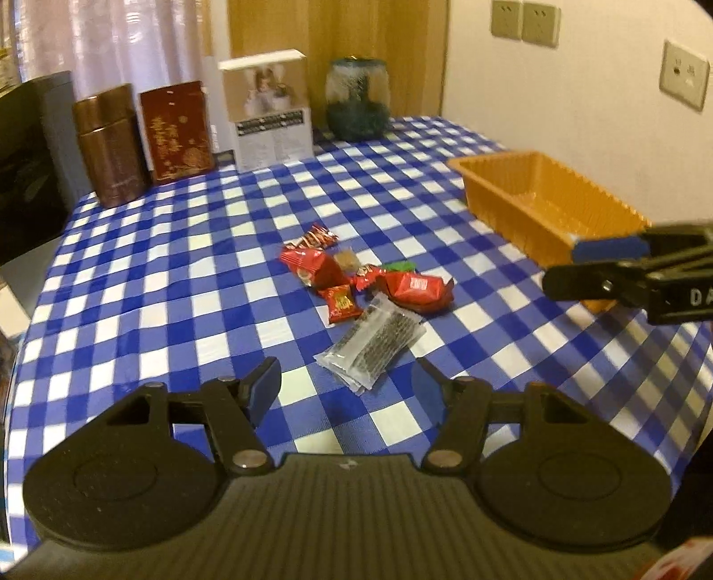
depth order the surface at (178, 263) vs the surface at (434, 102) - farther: the surface at (434, 102)
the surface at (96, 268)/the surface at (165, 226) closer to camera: the surface at (96, 268)
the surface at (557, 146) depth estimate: 50.5 centimetres
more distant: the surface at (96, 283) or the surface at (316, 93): the surface at (316, 93)
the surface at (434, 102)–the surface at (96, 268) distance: 80.6 centimetres
